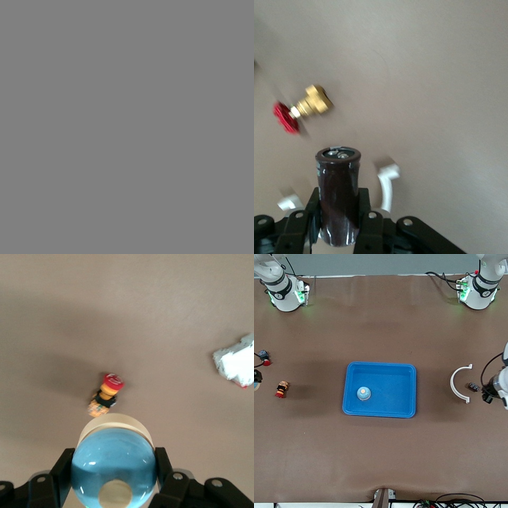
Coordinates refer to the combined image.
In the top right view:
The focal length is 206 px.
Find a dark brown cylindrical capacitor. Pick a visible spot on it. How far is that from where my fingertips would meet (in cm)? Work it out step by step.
Where the fingertips would meet: pixel (340, 206), depth ~ 16.4 cm
Dark brown cylindrical capacitor: pixel (337, 190), depth ~ 12.9 cm
Ahead = object depth - fingertip depth = 12.9 - 16.4 = -3.5 cm
Right of the fingertips ~ 0.0 cm
Down from the fingertips ~ -2.4 cm
Total distance = sqrt(ahead**2 + right**2 + down**2) = sqrt((-3.5)**2 + 0.0**2 + (-2.4)**2) = 4.2 cm
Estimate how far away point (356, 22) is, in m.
0.276
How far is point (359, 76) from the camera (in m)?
0.289
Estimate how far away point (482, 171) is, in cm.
27.8
